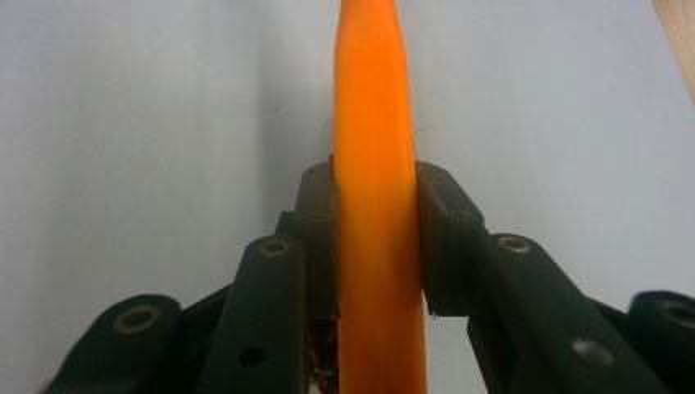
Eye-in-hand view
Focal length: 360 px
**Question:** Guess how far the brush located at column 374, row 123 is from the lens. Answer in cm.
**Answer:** 8.9

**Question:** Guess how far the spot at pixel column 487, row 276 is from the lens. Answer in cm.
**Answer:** 6.9

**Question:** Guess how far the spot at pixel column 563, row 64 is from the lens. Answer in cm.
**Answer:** 22.1

